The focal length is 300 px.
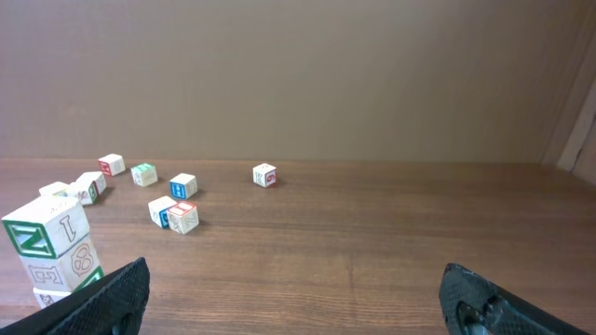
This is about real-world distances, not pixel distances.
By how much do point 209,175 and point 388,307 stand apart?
39.2 centimetres

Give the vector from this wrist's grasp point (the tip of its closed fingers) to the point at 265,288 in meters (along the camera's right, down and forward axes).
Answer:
(-0.032, 0.098, 0.232)

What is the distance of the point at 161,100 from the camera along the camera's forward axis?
600mm

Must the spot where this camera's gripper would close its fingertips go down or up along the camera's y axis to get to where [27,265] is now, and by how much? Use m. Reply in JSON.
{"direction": "down", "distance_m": 0.032}

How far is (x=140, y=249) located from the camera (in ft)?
1.25

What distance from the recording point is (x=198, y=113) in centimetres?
61.0

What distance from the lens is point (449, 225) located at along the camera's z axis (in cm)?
43.5

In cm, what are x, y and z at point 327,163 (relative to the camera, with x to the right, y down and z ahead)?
(6.7, -0.7, 62.8)

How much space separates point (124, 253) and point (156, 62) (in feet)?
1.20

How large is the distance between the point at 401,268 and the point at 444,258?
0.06 meters

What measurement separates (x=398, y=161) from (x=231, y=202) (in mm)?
359

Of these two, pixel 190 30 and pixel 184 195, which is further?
pixel 190 30

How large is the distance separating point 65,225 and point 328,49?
0.48 m

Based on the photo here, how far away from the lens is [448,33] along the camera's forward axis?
0.53m

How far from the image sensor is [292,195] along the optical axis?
50.8 centimetres

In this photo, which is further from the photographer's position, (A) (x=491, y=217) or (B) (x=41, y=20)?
(B) (x=41, y=20)

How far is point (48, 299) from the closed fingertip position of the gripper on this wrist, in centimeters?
22.0

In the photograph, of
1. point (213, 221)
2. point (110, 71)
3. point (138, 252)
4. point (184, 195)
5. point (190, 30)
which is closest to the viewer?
point (138, 252)

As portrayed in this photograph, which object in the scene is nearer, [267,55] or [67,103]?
[267,55]

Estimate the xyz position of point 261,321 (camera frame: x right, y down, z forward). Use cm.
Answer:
(-3.3, 14.9, 29.0)

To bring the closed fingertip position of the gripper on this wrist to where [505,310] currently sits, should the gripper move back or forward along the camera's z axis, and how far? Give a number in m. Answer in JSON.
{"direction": "back", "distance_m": 0.028}

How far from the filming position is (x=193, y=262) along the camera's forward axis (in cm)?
36.1

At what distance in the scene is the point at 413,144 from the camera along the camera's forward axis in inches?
24.60

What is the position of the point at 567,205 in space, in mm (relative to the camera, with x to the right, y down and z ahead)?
(447, 63, 491)

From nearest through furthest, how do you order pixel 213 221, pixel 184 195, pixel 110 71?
pixel 213 221 < pixel 184 195 < pixel 110 71

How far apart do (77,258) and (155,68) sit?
45.4cm

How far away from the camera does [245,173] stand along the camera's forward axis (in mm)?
581
